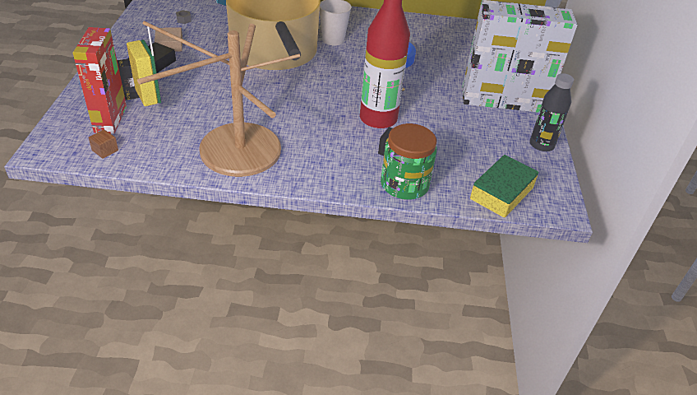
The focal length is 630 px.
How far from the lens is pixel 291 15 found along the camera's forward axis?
1455 mm

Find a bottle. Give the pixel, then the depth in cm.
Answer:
(552,114), 114.1 cm

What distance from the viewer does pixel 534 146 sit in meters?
1.201

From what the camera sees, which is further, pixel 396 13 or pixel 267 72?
pixel 267 72

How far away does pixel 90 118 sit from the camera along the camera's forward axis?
1.124 meters

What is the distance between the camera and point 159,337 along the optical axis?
5.343 ft

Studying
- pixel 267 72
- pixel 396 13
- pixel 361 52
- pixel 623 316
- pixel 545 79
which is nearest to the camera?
pixel 396 13

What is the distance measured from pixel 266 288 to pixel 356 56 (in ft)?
2.372

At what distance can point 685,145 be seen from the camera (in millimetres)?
900

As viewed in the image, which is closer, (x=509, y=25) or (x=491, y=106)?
(x=509, y=25)

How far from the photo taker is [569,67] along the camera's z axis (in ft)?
4.812

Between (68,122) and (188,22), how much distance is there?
431mm

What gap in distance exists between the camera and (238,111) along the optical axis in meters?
1.065

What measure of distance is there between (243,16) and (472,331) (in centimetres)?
101.6

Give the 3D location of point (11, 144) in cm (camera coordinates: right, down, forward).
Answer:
(-115.6, -18.2, 214.8)

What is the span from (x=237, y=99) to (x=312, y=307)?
83.3 centimetres

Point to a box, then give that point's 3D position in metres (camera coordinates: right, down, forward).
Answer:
(100, 79), at (-0.423, -0.201, 1.068)

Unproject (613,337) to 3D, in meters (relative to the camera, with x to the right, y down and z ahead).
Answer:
(0.732, 0.387, 1.727)

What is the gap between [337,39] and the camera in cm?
142.4

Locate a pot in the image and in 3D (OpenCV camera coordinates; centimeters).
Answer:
[270,30], at (-15.9, -34.0, 127.7)

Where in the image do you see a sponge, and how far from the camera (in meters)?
[504,185], 1.058 meters
